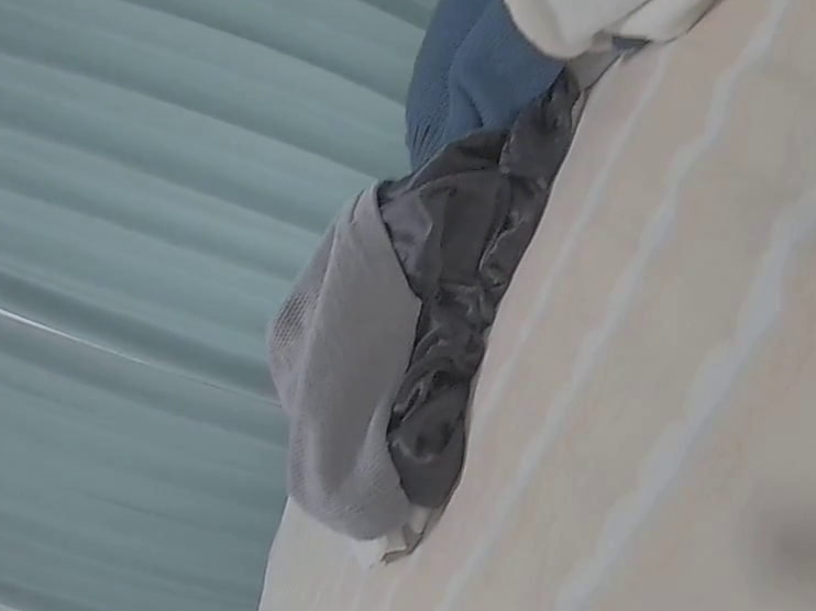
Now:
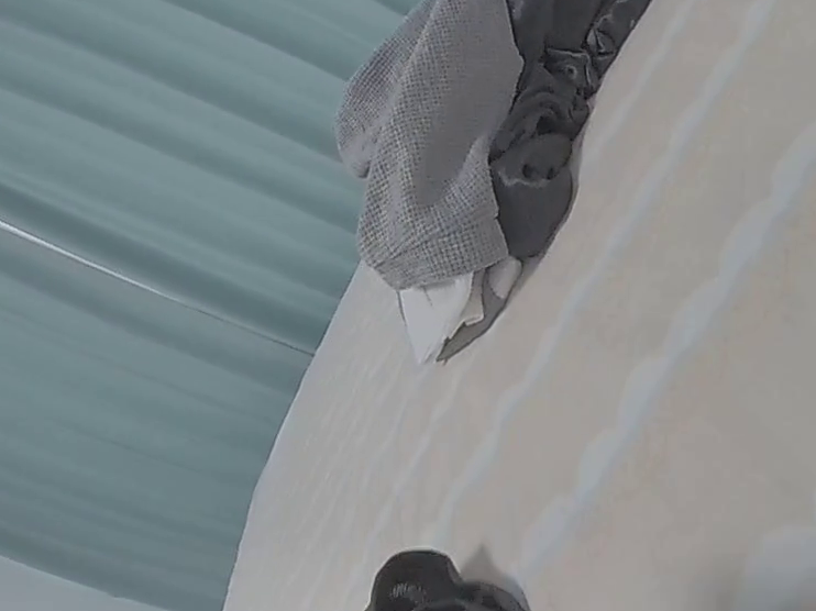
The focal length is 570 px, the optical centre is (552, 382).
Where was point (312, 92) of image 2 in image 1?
[287, 167]
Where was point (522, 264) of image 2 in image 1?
[430, 511]
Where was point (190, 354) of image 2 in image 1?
[196, 422]
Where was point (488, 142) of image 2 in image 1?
[387, 409]
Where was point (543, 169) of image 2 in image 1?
[436, 437]
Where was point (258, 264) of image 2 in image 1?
[253, 335]
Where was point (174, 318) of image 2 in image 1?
[177, 390]
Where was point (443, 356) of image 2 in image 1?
[384, 558]
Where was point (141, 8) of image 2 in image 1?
[114, 99]
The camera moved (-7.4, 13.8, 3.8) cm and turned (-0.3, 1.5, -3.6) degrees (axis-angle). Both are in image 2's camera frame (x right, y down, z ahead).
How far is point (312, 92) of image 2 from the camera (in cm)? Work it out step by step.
Match in image 1: (287, 167)
Lens distortion: too large to triangulate
Depth by eye ≈ 131.3 cm
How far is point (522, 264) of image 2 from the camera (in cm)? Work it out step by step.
Match in image 1: (430, 511)
Lens distortion: small
Without the rotation = (430, 511) rotated by (0.3, -1.5, 3.6) degrees = (407, 500)
Parallax in y = 500 - 264 = 236 px
Pixels from centre = 500 - 382 = 118 px
Depth = (focal length × move down - pixels from centre × move ahead) / parallax = (570 × 13.8 - 118 × 3.8) / 236 = (7866 - 448.4) / 236 = 7417.6 / 236 = 31.4 cm
